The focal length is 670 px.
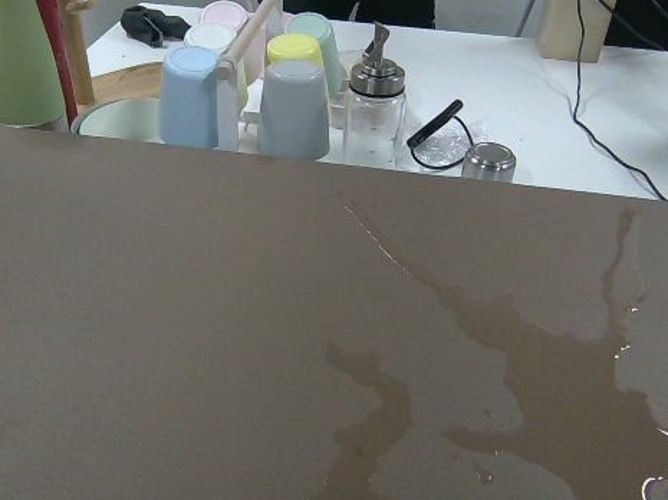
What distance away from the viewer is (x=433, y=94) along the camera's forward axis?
98.5 centimetres

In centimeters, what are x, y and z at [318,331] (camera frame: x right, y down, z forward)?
(-1.0, 5.3, 43.6)

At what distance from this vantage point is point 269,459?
0.358 meters

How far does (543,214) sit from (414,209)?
0.354 ft

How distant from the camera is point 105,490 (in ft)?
1.106

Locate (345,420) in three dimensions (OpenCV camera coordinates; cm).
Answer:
(0.6, 9.7, 38.1)

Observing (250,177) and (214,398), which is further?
(250,177)

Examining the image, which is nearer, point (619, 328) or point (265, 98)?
point (619, 328)

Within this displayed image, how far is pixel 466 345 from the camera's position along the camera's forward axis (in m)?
0.433

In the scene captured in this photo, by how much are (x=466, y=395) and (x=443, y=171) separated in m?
0.441

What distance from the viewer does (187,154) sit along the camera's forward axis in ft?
1.965

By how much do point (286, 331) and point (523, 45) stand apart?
0.912 meters

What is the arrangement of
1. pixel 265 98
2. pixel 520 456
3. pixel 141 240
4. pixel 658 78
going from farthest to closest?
pixel 658 78, pixel 265 98, pixel 141 240, pixel 520 456

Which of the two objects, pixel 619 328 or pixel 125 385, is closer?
pixel 125 385

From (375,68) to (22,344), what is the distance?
38.1cm

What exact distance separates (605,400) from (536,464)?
0.071 metres

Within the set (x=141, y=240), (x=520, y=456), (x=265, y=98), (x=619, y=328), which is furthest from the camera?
(x=265, y=98)

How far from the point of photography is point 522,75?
3.465ft

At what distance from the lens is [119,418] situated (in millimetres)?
372

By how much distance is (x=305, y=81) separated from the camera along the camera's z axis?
61.6 centimetres

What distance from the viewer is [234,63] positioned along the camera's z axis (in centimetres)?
59.5

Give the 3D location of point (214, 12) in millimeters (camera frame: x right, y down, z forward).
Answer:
(-131, -262, 731)

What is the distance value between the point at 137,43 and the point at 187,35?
17.17 inches
